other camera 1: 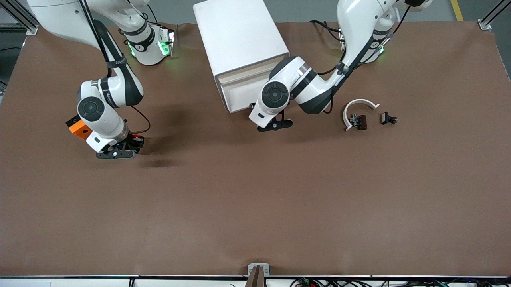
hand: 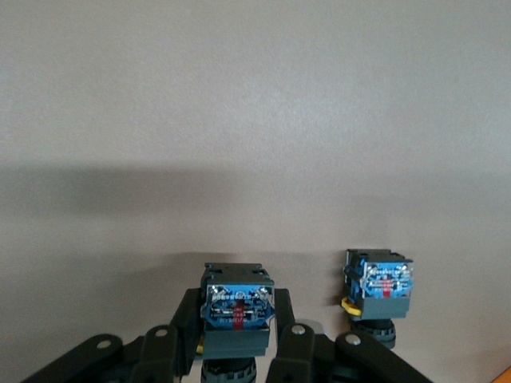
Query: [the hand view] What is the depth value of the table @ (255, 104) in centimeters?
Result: 18.7
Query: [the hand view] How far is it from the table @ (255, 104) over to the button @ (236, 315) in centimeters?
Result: 12.0
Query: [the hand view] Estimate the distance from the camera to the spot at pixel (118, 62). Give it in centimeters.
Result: 17.3
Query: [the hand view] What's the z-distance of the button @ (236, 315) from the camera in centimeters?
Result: 13.9
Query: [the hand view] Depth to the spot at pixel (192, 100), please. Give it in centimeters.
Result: 18.2
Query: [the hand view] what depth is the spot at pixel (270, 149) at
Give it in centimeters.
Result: 19.2
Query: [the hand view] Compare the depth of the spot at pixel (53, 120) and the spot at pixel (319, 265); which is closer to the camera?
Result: spot at pixel (53, 120)
